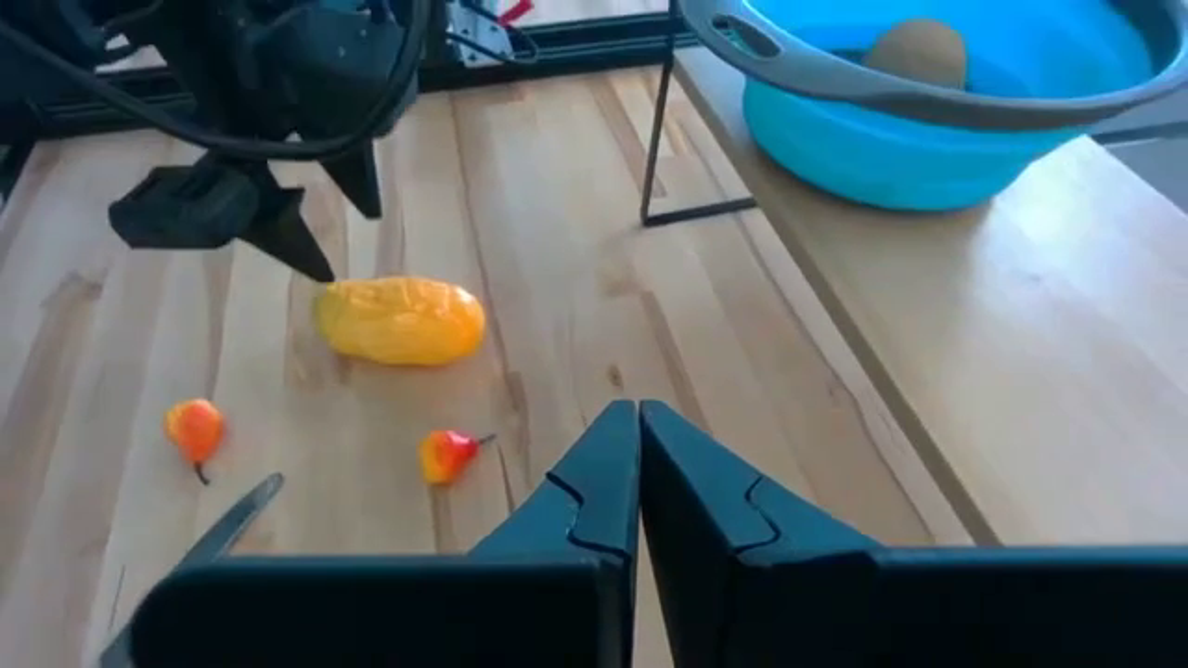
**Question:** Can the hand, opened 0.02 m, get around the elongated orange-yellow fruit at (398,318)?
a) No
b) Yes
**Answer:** a

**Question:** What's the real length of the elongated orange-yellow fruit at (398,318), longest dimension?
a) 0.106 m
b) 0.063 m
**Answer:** a

